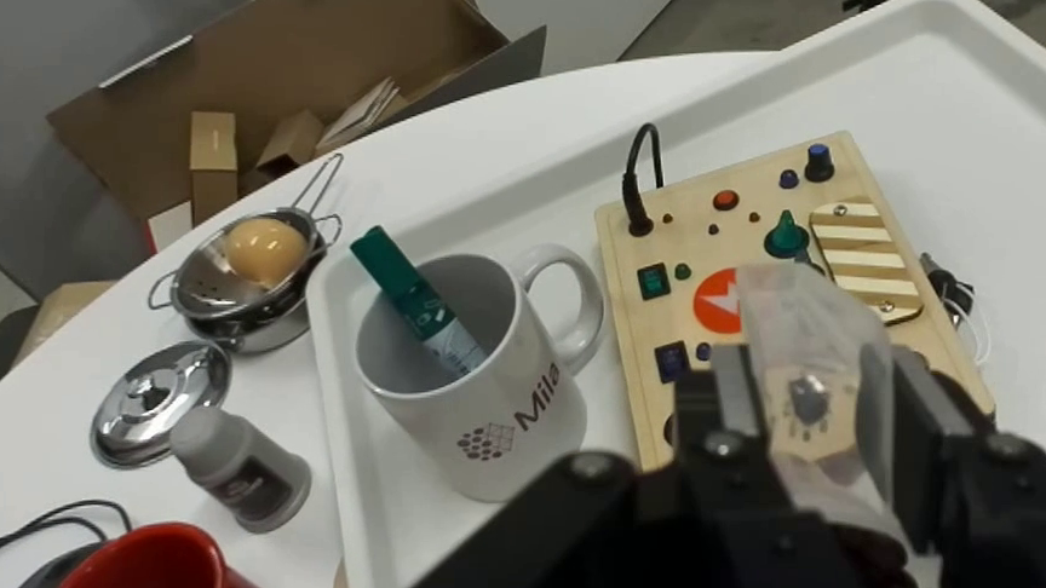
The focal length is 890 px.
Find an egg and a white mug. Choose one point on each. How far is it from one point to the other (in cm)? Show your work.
Egg: pixel (263, 242), depth ≈ 56.9 cm
White mug: pixel (494, 420), depth ≈ 38.7 cm
Difference in the image plane ≈ 20.0 cm
Depth difference = 56.9 − 38.7 = 18.2 cm
Distance = √(difference in the image plane² + depth difference²) = √(20.0² + 18.2²) = 27.0 cm
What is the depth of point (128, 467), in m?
0.539
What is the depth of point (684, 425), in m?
0.142
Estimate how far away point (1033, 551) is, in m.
0.101
